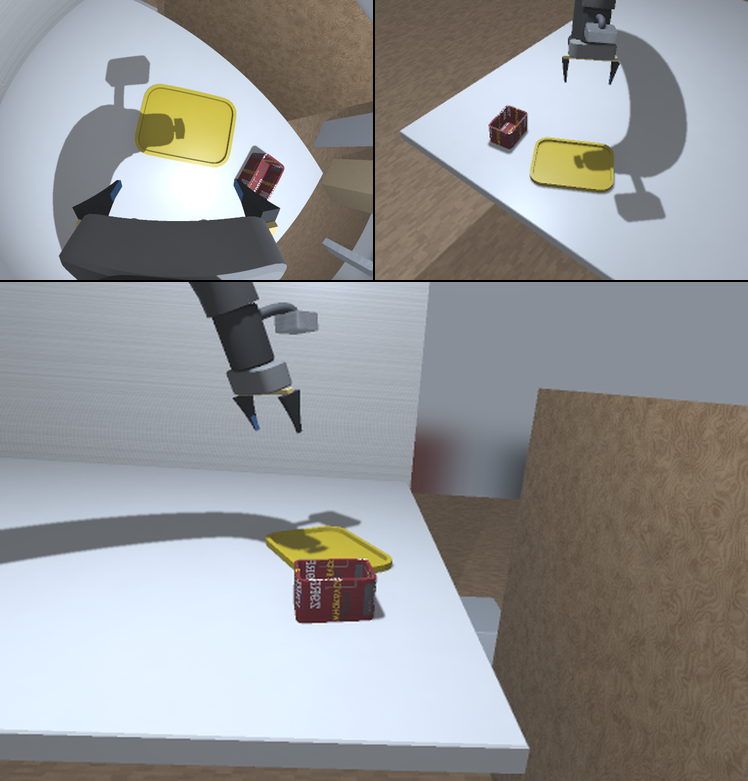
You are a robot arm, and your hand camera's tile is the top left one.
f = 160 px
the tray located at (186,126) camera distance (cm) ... 32.7
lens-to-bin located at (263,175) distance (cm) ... 33.8
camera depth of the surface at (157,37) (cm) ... 33.4
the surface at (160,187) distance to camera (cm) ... 32.0
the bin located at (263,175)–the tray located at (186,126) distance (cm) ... 21.8
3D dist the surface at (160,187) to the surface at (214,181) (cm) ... 11.6
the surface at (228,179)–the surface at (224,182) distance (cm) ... 1.2
